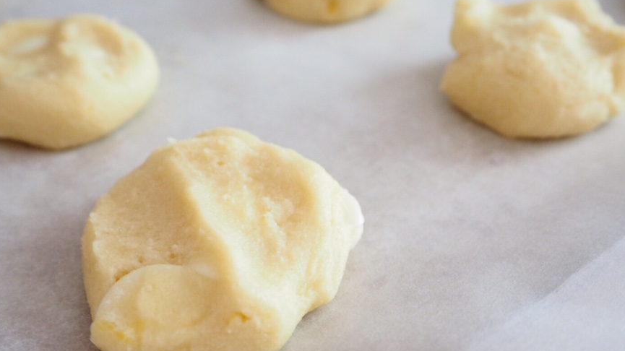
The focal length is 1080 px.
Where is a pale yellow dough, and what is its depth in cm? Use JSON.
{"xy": [213, 253], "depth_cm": 18.1}
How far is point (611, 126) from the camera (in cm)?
22.9
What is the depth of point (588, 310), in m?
0.180
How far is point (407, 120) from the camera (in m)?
0.233
